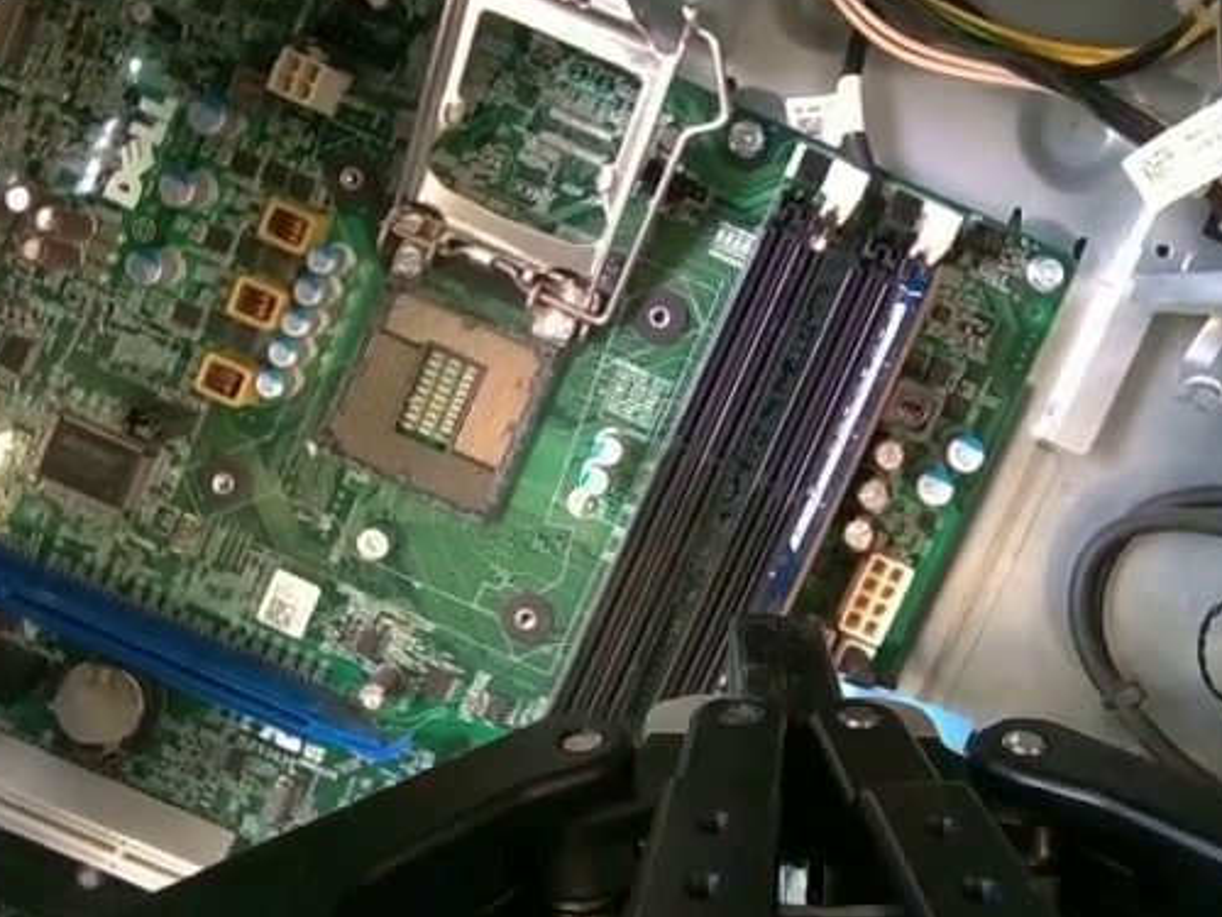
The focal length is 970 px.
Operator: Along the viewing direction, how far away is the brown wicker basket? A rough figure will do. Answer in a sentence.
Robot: This photo doesn't show any brown wicker basket.
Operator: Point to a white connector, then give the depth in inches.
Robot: (873,597), 8in
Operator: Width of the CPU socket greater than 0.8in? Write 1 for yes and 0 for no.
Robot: 1
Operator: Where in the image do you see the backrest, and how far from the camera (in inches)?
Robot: I can't find the backrest in this picture.
